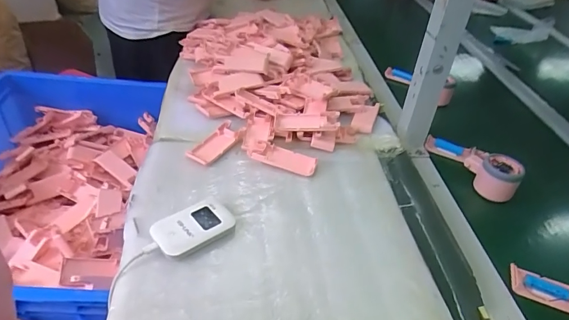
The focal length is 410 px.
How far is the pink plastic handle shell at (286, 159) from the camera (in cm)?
63.3
